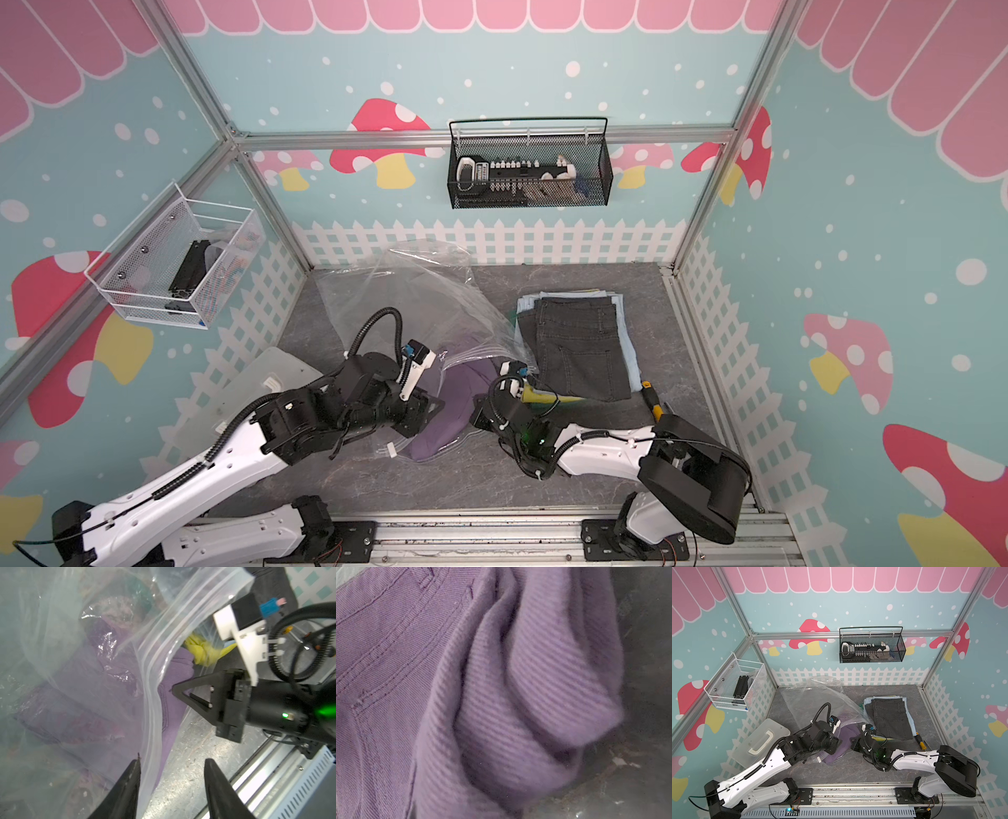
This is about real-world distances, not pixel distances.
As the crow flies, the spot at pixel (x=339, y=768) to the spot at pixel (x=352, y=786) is 2.0 cm.
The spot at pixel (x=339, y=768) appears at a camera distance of 26.0 cm.
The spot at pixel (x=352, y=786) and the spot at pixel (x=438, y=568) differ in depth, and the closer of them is the spot at pixel (x=438, y=568).
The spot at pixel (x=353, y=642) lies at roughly 25.0 cm from the camera.
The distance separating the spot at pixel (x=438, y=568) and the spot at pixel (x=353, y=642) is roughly 9.9 cm.
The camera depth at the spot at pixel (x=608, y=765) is 17.2 cm.
